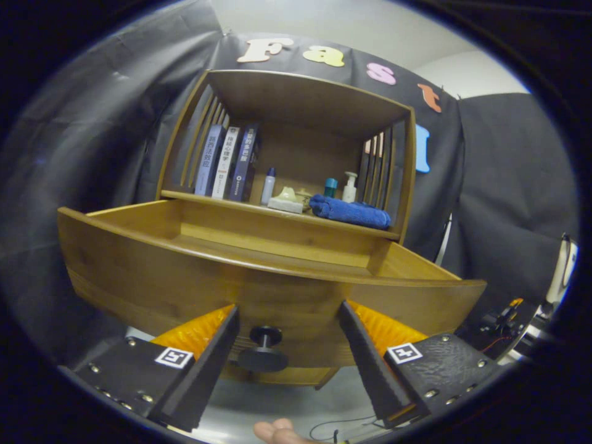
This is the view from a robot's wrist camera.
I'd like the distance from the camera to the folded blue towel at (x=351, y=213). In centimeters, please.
Roughly 43.6cm.

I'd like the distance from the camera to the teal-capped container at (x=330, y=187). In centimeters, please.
Roughly 65.3cm.

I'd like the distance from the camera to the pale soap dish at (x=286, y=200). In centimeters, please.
Roughly 40.7cm.

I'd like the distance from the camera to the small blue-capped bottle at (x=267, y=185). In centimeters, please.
Roughly 62.4cm.

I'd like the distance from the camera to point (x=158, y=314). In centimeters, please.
Roughly 13.8cm.

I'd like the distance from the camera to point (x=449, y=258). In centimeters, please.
Roughly 100.7cm.

